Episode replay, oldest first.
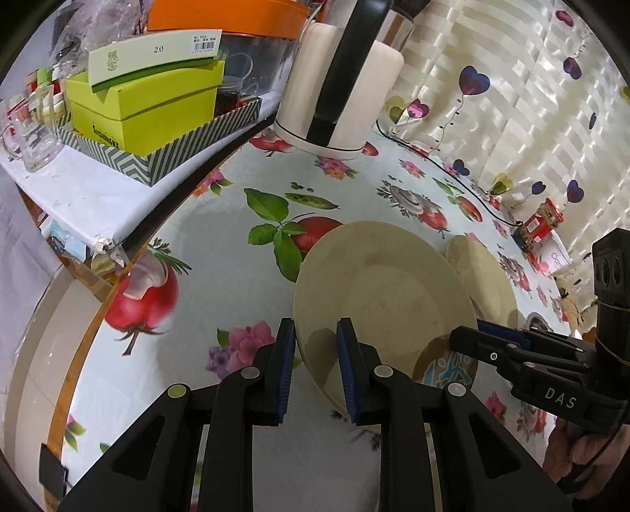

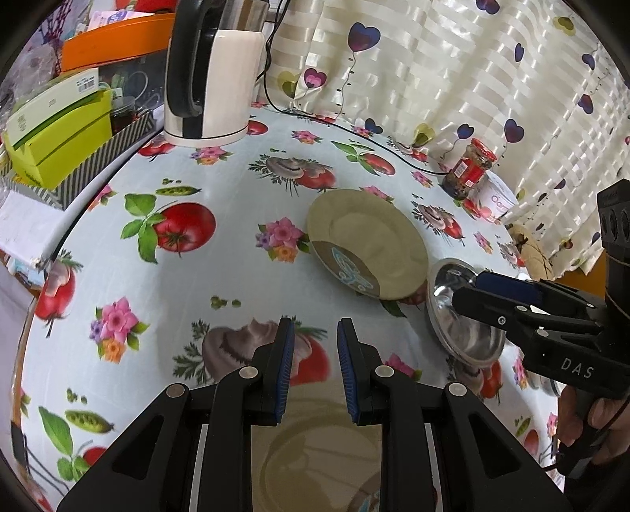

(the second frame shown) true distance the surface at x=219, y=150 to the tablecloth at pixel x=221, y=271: 203 mm
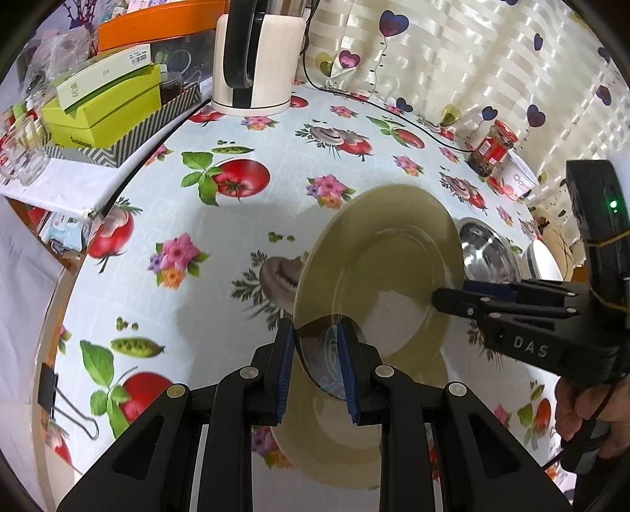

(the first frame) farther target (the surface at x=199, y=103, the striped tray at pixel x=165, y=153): the surface at x=199, y=103
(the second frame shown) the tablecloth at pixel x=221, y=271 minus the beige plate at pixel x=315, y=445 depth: 62 mm
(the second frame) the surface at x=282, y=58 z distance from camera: 327 mm
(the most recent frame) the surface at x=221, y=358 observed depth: 167 mm
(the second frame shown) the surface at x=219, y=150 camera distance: 301 mm
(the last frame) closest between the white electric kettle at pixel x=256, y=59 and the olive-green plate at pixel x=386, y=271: the olive-green plate
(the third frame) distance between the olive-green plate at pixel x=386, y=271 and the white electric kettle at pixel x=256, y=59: 332 mm
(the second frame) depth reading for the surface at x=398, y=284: 236 mm
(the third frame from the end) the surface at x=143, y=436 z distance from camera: 43 mm
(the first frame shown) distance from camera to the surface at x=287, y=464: 111 mm
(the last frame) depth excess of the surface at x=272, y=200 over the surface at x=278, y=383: 173 mm
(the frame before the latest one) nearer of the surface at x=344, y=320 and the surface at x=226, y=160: the surface at x=344, y=320
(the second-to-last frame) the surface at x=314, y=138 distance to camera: 399 mm
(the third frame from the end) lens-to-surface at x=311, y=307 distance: 127 mm
